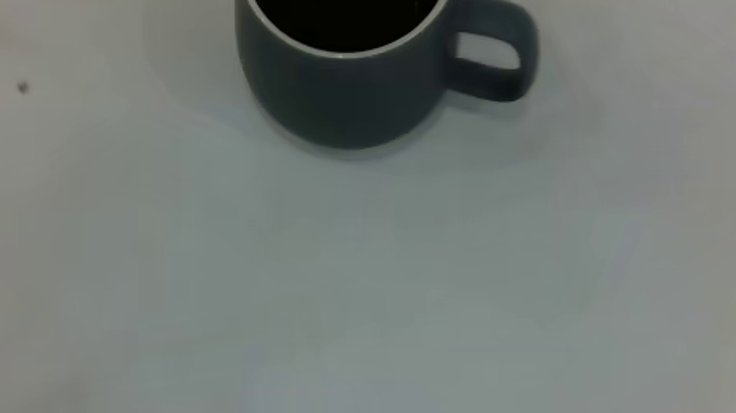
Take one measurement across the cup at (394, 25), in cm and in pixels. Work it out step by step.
Actual size ≈ 12.3 cm
Edges: (237, 25), (534, 25)
Size in pixels = 534 - 237 = 297 px
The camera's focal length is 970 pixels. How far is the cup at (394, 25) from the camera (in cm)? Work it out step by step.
Distance from the camera = focal length × actual size / size in pixels = 970 × 12.3 / 297 = 40.2 cm
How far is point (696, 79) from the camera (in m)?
0.46
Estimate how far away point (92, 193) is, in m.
0.44
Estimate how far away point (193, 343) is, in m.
0.43
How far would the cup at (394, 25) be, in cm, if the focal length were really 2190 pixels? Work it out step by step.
Distance from the camera = focal length × actual size / size in pixels = 2190 × 12.3 / 297 = 90.7 cm
